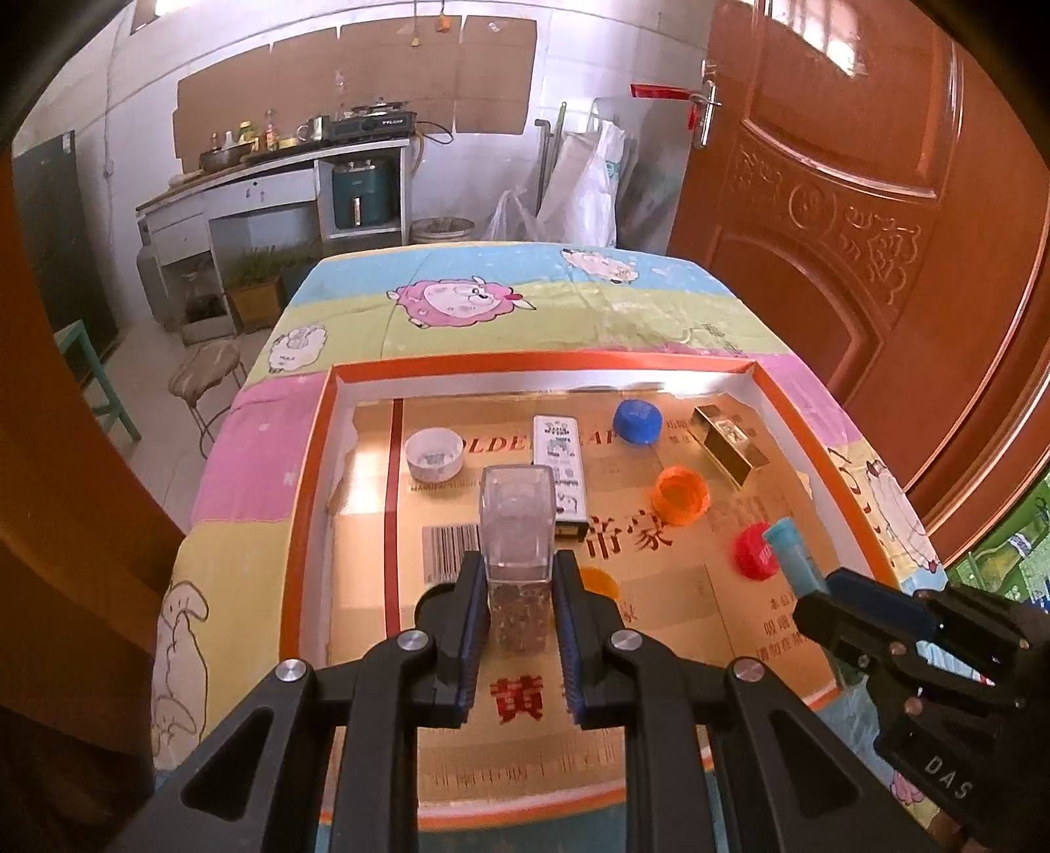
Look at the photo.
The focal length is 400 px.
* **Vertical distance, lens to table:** 16.1 cm
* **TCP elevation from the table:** 4.1 cm
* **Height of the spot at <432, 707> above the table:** 7.9 cm
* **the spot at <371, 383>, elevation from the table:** 1.6 cm
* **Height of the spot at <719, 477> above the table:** 0.0 cm
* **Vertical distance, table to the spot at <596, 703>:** 8.2 cm
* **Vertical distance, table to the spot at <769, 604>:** 0.0 cm
